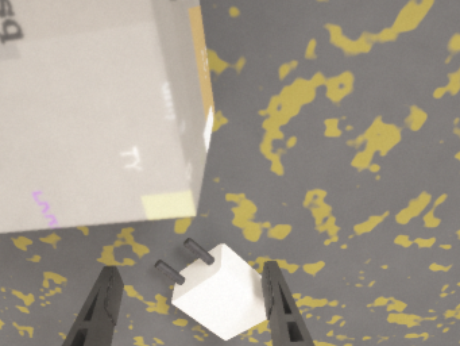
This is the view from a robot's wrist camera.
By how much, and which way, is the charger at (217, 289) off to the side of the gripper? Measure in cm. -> It's 1.1 cm to the right.
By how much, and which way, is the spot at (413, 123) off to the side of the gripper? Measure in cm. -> It's 8.3 cm to the right.
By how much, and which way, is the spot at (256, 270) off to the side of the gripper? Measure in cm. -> It's 3.1 cm to the right.
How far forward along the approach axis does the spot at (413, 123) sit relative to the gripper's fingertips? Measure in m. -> Looks like 0.021 m.
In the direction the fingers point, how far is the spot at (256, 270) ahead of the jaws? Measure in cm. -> The spot at (256, 270) is 0.9 cm ahead.
